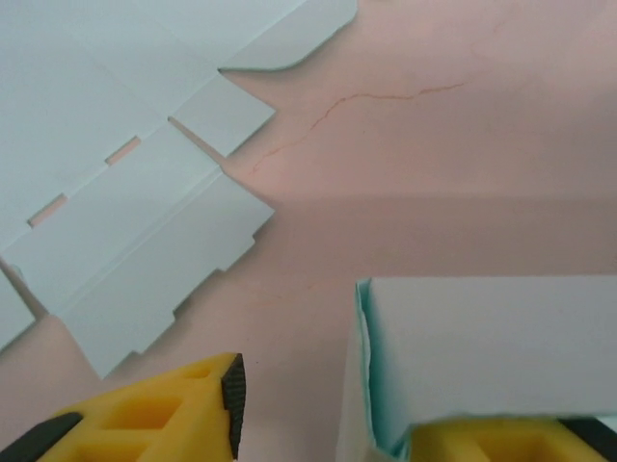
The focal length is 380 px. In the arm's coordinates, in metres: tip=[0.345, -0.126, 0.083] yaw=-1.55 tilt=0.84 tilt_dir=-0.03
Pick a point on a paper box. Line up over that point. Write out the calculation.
Paper box: at (444, 346)
Going straight down, the gripper lands at: (307, 377)
Offset right in the image ≈ 0.021 m
Offset up in the image ≈ 0.003 m
Image right, in the arm's axes = (cos(yaw), sin(yaw)) = (cos(-1.55), sin(-1.55)) = (0.021, -1.000)
Image up, in the arm's axes = (-sin(yaw), cos(yaw)) = (1.000, 0.021)
Move = offset right × image right + offset up × image up = 0.021 × (0.021, -1.000) + 0.003 × (1.000, 0.021) = (0.003, -0.021) m
Target = tip + move = (0.345, -0.126) + (0.003, -0.021) = (0.348, -0.147) m
Distance to move = √(0.003² + (-0.021)²) = 0.021 m
Already lined up (within 0.02 m)? 0.021 ≥ 0.02, so no
